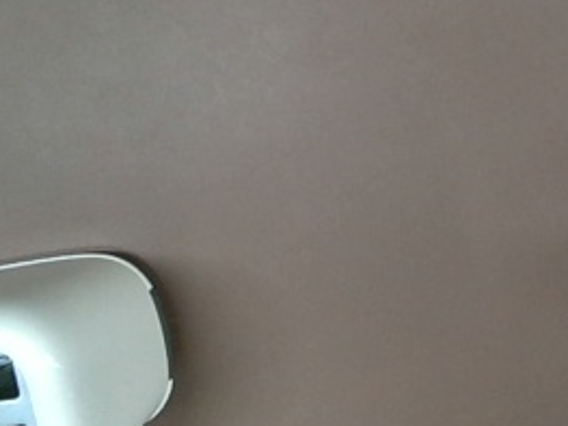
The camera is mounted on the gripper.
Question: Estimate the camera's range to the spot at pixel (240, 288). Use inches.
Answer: The range from the camera to the spot at pixel (240, 288) is 25.3 inches.

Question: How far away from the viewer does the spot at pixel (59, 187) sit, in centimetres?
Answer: The spot at pixel (59, 187) sits 65.8 centimetres from the camera.

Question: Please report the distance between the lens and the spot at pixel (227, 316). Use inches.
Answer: In this image, the depth of the spot at pixel (227, 316) is roughly 25.5 inches.

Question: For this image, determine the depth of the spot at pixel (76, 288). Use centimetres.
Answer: From the lens, the spot at pixel (76, 288) is about 58.1 centimetres away.

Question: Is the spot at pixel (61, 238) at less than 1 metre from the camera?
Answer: yes

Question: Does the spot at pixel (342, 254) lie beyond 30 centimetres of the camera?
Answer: yes

